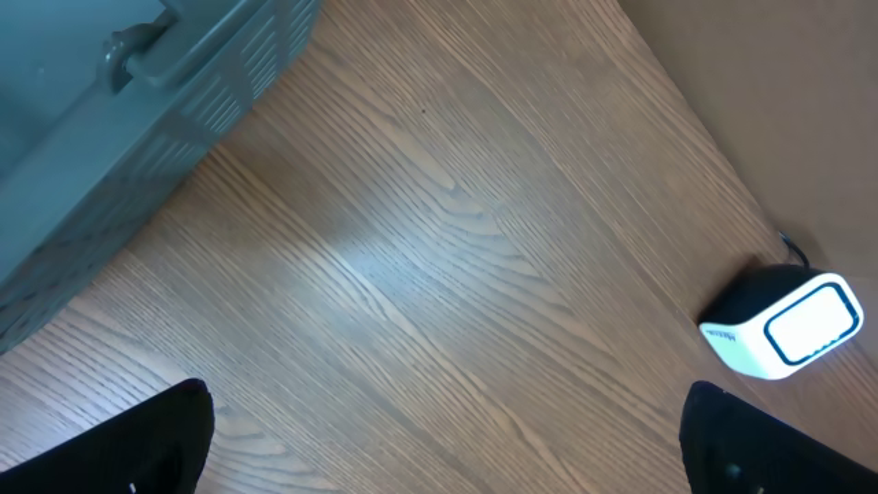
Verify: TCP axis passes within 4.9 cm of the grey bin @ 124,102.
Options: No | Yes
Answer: No
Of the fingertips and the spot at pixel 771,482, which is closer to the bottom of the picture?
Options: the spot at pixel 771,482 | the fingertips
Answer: the spot at pixel 771,482
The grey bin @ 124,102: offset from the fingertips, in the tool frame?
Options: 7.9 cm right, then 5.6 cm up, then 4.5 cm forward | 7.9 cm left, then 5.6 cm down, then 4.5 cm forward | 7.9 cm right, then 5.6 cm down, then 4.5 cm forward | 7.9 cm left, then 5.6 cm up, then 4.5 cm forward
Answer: 7.9 cm left, then 5.6 cm up, then 4.5 cm forward
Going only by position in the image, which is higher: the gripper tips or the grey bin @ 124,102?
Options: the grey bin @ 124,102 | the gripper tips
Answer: the grey bin @ 124,102
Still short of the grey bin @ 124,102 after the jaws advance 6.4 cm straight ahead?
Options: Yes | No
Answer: No
